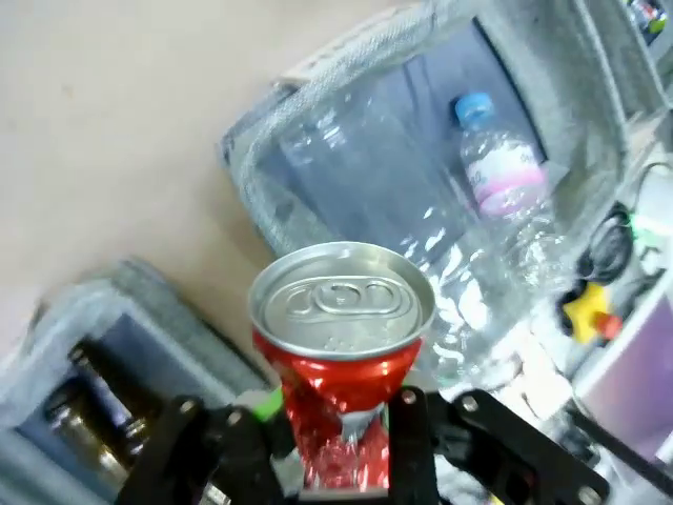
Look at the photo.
Of the red can at x=342, y=368 and the point at x=637, y=293, which one is farther from the camera?

The point at x=637, y=293, I'd say.

The point at x=45, y=449 is how far from the camera?

The point at x=45, y=449 sits about 267 millimeters away.

For this image, determine the depth of the point at x=619, y=420.

570 millimeters from the camera.

Is the point at x=403, y=124 out past 100 millimeters from the camera?

Yes

